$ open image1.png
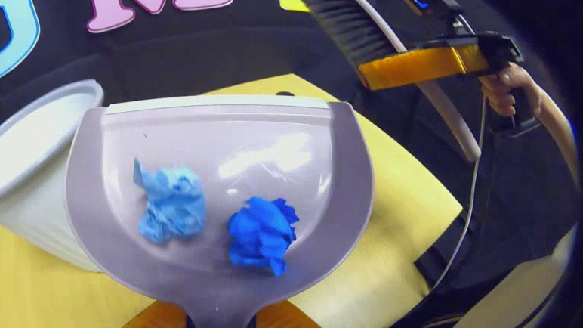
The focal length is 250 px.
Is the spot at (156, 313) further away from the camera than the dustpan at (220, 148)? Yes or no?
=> no
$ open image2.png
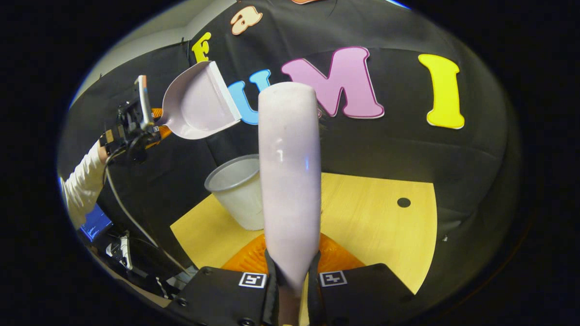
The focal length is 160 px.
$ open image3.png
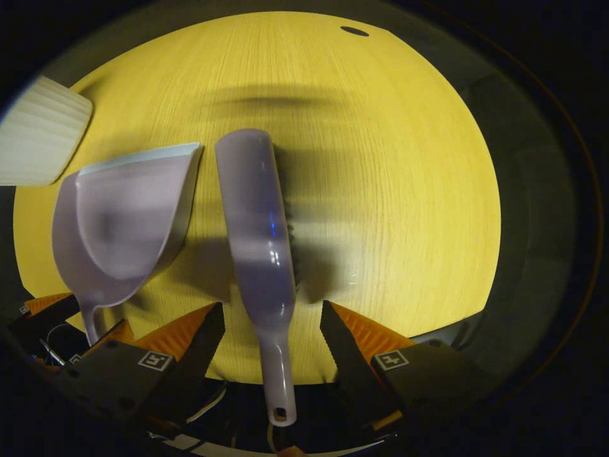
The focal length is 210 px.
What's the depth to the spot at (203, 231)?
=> about 14.4 centimeters
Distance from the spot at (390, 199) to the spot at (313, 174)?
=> about 6.7 centimeters
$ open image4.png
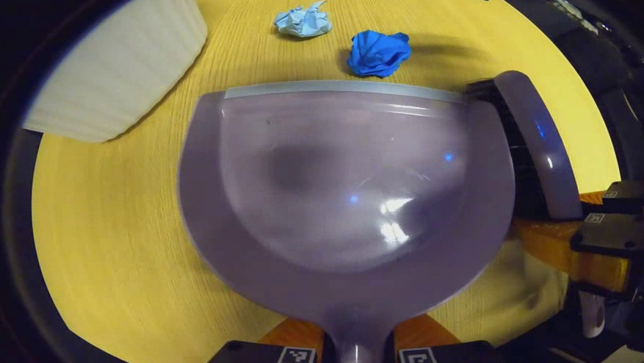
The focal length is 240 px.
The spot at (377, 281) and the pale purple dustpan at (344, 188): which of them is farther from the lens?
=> the pale purple dustpan at (344, 188)
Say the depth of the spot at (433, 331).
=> about 7.6 centimeters
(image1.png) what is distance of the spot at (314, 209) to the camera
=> about 14.8 centimeters
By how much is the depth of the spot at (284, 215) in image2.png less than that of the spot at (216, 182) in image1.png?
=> 5.6 centimeters
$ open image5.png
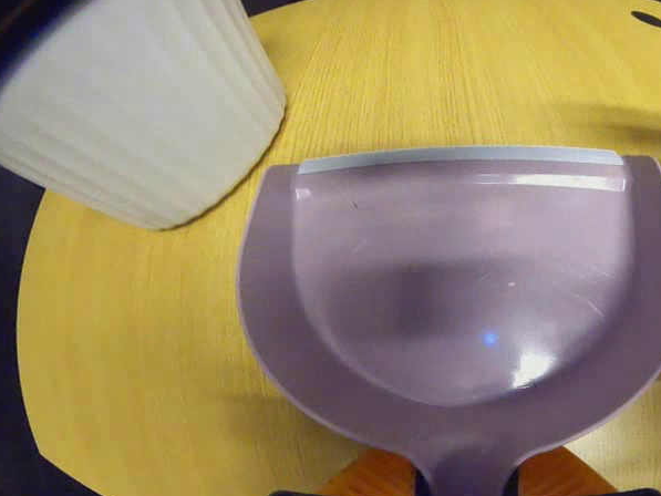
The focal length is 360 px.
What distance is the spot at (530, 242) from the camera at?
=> about 12.5 centimeters
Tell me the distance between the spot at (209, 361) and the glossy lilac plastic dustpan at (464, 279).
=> about 13.5 centimeters
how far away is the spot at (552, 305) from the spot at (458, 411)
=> about 6.2 centimeters
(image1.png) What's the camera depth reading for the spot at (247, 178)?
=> about 14.3 centimeters
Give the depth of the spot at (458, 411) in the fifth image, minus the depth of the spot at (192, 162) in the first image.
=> -2.5 centimeters
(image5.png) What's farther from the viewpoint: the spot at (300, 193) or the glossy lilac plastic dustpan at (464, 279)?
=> the spot at (300, 193)
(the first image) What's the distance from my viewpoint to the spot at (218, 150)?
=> about 14.1 centimeters
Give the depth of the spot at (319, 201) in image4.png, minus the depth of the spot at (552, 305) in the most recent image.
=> 3.3 centimeters
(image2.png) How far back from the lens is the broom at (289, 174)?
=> about 8.1 centimeters
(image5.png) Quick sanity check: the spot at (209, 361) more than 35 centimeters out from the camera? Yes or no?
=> no
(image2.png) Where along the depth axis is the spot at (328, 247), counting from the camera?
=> about 9.3 centimeters
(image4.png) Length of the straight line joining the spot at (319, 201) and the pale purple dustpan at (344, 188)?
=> about 1.9 centimeters
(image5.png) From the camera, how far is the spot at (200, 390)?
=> about 16.9 centimeters
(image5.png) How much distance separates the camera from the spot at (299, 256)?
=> about 15.9 centimeters
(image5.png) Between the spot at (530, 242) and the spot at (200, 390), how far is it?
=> about 18.1 centimeters
